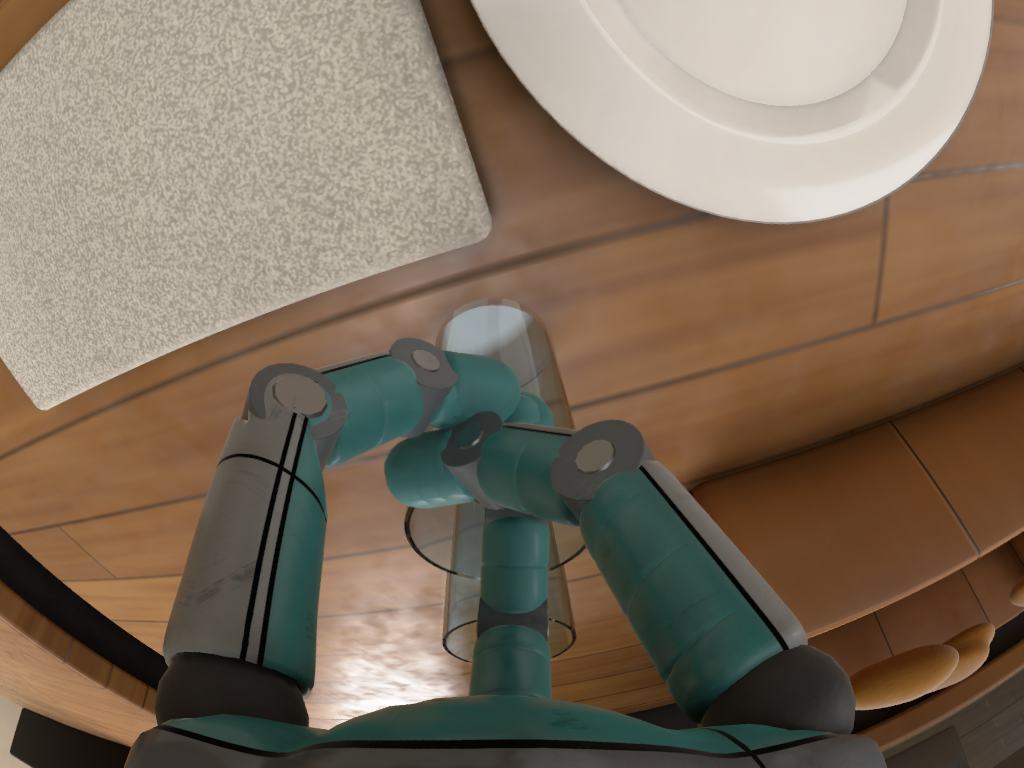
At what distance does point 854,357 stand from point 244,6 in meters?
0.392

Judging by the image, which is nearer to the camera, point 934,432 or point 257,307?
point 257,307

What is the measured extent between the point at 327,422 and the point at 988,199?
394 mm

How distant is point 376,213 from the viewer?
0.204 m

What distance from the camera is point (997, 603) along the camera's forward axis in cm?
46.1

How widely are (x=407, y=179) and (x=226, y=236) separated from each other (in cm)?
9.1

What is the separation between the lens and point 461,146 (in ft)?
0.630

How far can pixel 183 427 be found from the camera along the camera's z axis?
296 millimetres

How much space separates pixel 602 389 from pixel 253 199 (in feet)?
0.698

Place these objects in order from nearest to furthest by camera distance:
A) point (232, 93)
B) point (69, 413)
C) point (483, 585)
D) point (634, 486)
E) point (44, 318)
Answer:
point (634, 486)
point (483, 585)
point (232, 93)
point (44, 318)
point (69, 413)

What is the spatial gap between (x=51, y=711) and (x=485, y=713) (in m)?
2.459

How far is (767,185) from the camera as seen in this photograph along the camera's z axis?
200 millimetres

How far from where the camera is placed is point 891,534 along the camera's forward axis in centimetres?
25.9

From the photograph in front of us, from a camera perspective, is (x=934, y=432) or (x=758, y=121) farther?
(x=934, y=432)

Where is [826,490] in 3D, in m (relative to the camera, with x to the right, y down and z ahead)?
(0.222, 0.075, 0.304)

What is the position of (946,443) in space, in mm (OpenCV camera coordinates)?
(336, 46, 288)

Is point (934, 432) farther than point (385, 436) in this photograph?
Yes

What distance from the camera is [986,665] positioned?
1.653ft

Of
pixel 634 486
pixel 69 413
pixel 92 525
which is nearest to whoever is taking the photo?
pixel 634 486

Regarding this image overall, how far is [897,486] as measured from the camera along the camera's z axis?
282 millimetres

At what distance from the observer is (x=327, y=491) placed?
13.29 inches

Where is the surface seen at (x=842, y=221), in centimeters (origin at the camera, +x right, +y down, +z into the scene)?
(18.4, -9.0, 23.0)

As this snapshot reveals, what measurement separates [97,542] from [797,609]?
0.623 metres
